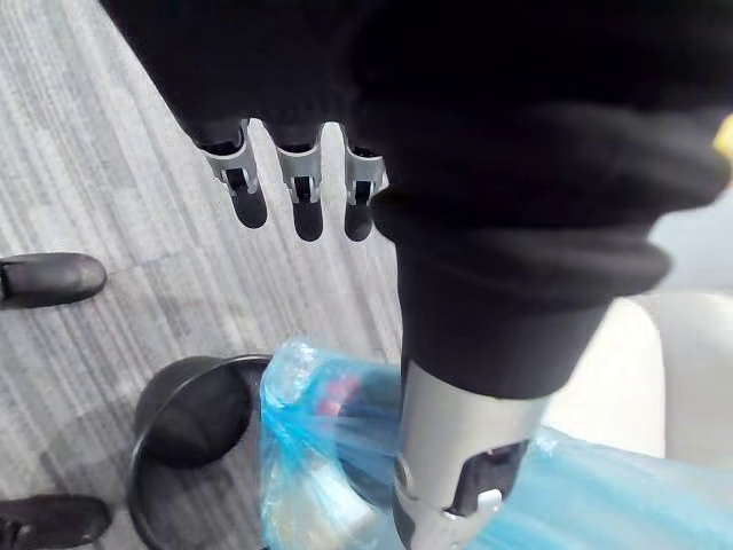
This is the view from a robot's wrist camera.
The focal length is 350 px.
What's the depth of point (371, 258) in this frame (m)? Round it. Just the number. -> 0.76
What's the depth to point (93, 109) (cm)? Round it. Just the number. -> 48
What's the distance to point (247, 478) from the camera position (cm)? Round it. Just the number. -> 60
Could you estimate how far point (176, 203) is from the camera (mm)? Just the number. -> 541
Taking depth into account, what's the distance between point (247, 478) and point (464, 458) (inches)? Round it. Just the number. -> 25
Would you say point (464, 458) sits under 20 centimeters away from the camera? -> Yes.
